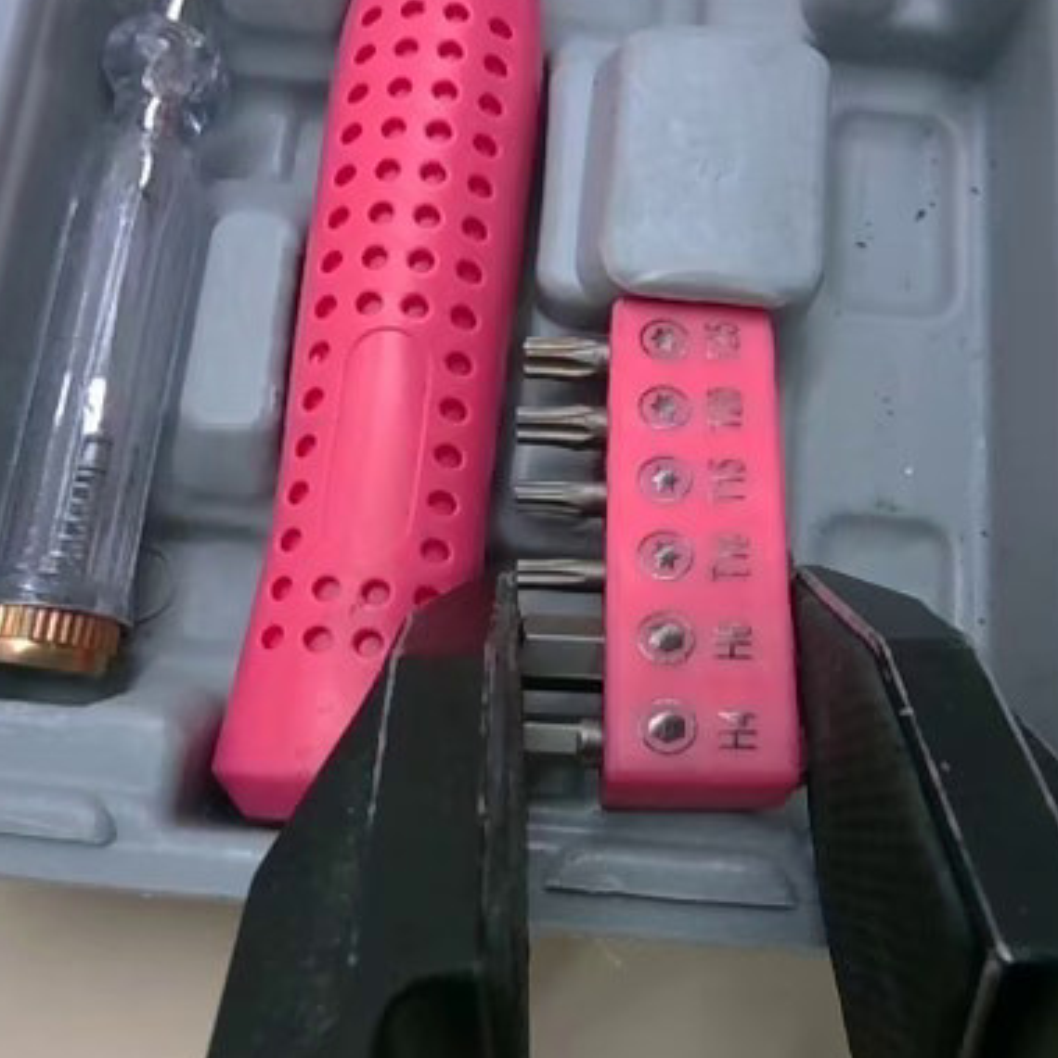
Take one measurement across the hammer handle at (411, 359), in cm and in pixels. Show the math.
Actual size ≈ 2.1 cm
Opposite edges: (293, 339), (505, 375)
Size in the image = √((505 - 293)² + (375 - 339)²) = 215 px
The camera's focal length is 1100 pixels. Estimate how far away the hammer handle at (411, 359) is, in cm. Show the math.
Depth = focal length · actual size / size in the image = 1100 · 2.1 / 215 = 10.7 cm
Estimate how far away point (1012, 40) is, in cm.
12.0
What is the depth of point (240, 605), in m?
0.114
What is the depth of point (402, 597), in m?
0.098
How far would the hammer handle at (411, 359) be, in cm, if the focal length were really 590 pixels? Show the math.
Depth = focal length · actual size / size in the image = 590 · 2.1 / 215 = 5.8 cm
